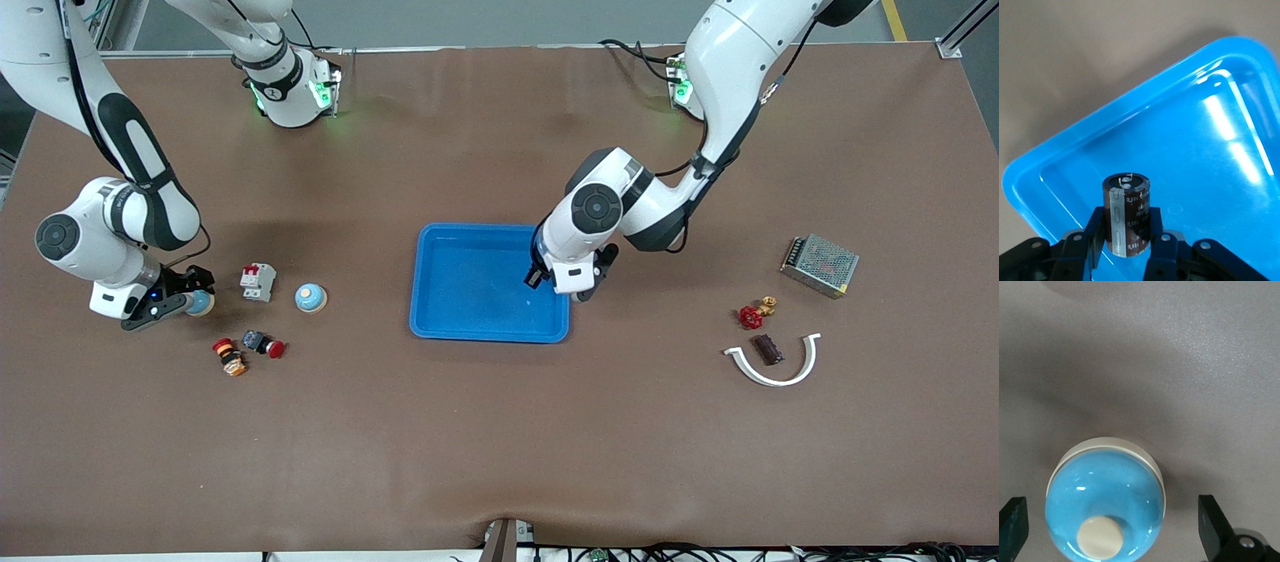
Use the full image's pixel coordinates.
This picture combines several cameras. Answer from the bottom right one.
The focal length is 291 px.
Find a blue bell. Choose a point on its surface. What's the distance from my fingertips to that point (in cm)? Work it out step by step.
Where the fingertips would meet: pixel (1112, 500), depth ≈ 16.4 cm
Blue bell: pixel (1105, 510), depth ≈ 12.3 cm
Ahead = object depth - fingertip depth = 12.3 - 16.4 = -4.1 cm
Right of the fingertips ≈ 0.0 cm
Down from the fingertips ≈ -1.1 cm
Straight-line distance = √(ahead² + right² + down²) = √((-4.1)² + 0.0² + (-1.1)²) = 4.2 cm
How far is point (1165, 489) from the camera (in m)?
0.16
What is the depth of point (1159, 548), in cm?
16.7
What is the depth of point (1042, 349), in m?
0.15
